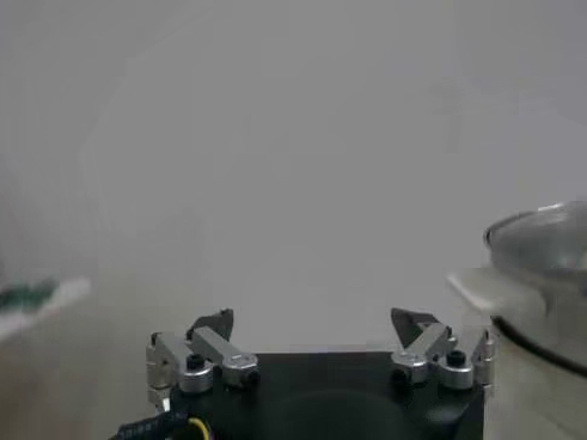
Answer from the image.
What's the 3D distance the spot at <211, 232> to the spot at <306, 319>? Measure in centimeters.
Answer: 21.4 cm
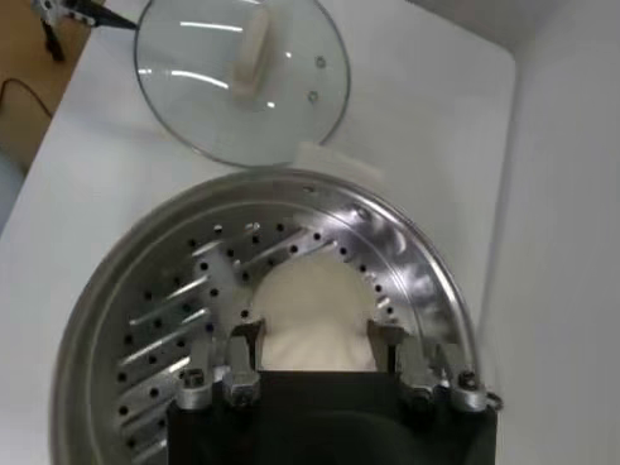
What's the 3D distance the spot at <13, 89> to the spot at <608, 300>? Measure in centimeters.
Answer: 140.5 cm
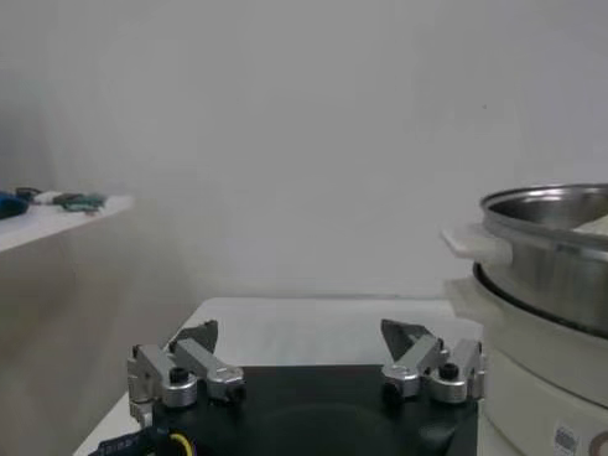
What's the 3D distance the spot at <124, 32> to the spot at <182, 62>? Measure in centimeters.
Answer: 11.9 cm
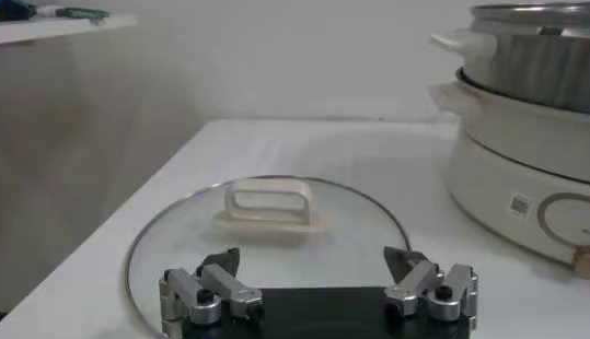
What's the 3D distance the spot at <319, 176> to the spot at <587, 32>? Measure in centimeters.
Answer: 33.2 cm
